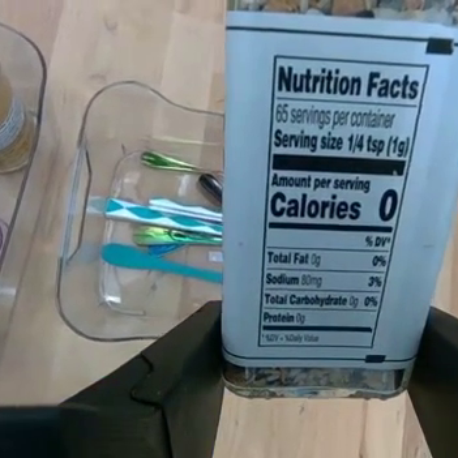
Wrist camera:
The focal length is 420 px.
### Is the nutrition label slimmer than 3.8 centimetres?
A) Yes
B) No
A

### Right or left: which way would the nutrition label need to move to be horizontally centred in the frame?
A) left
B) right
A

